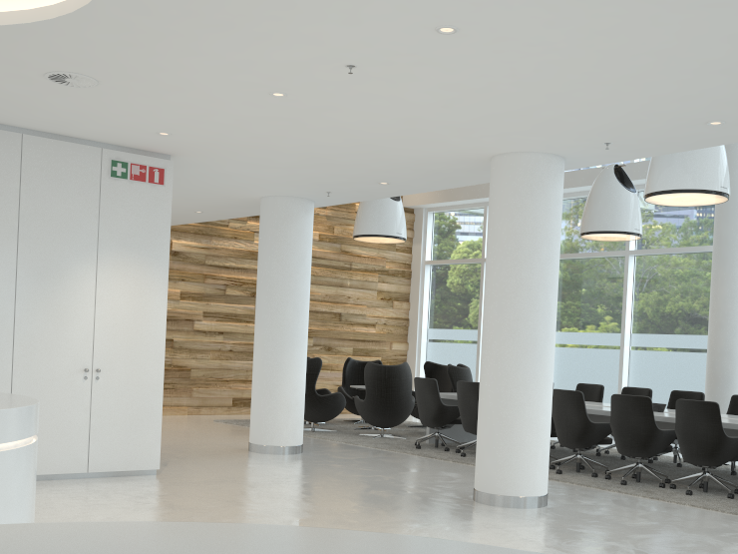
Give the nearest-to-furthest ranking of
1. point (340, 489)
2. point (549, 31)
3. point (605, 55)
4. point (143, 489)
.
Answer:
1. point (549, 31)
2. point (605, 55)
3. point (143, 489)
4. point (340, 489)

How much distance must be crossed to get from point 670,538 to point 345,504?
8.58 feet

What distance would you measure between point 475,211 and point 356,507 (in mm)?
11348

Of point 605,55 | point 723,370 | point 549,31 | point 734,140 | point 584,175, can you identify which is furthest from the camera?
point 584,175

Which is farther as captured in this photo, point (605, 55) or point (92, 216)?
point (92, 216)

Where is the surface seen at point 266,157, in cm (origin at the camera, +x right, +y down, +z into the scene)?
(-97, -113, 859)

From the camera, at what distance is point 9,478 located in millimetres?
3842

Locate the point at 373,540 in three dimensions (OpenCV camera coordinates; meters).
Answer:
(0.01, 0.47, 1.53)

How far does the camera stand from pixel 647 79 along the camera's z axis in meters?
5.68

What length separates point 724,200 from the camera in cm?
950

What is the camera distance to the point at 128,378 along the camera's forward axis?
833cm

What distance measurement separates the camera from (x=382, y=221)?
1409cm

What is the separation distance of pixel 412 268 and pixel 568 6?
554 inches

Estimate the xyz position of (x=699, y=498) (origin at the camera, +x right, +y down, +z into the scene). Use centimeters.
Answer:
(325, 217, 851)

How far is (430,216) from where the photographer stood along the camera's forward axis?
18.6 meters

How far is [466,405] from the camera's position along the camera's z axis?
441 inches

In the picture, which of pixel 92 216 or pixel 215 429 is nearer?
pixel 92 216

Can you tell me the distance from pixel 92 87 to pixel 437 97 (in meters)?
2.46

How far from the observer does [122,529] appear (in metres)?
1.53

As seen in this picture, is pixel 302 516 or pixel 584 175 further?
pixel 584 175

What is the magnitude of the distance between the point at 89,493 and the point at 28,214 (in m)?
2.51

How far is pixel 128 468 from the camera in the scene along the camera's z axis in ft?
27.2

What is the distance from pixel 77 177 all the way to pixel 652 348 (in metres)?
10.1
